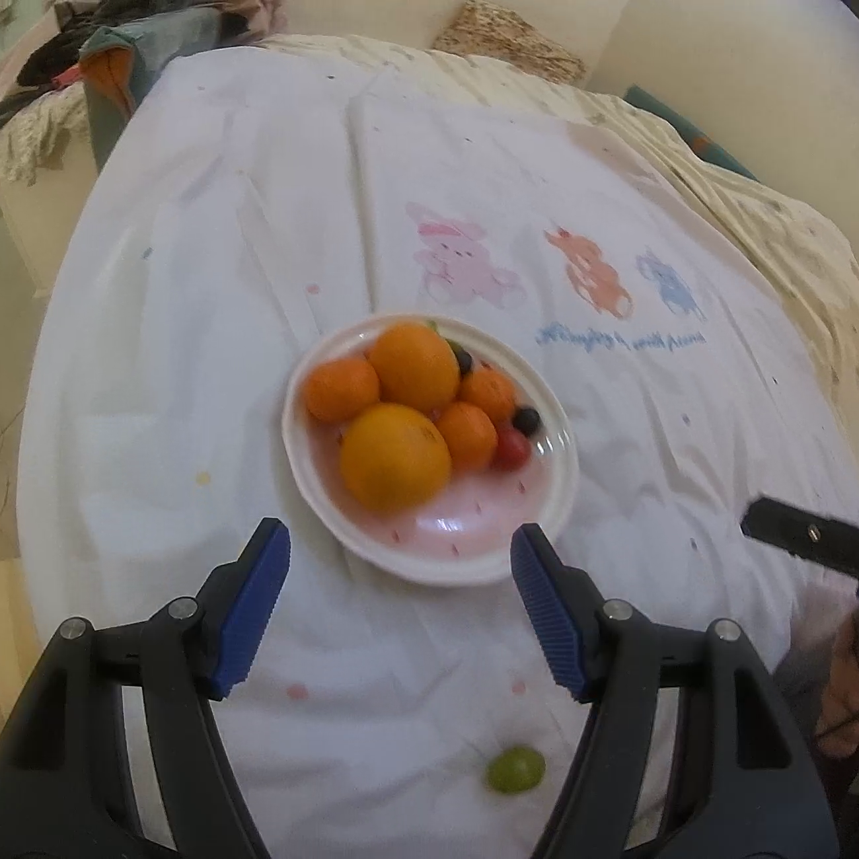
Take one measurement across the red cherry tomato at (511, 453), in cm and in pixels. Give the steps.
Physical span ≈ 2.8 cm
Edges: (509, 470), (516, 429)
Span in pixels = √((516 - 509)² + (470 - 429)²) = 42 px
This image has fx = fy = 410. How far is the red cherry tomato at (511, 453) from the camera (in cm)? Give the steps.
Depth = focal length · physical span / span in pixels = 410 · 2.8 / 42 = 27.3 cm
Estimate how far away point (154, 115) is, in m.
0.266
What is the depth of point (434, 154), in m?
0.462
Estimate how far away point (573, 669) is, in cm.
6.5
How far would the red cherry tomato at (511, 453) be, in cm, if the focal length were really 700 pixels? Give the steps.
Depth = focal length · physical span / span in pixels = 700 · 2.8 / 42 = 46.7 cm
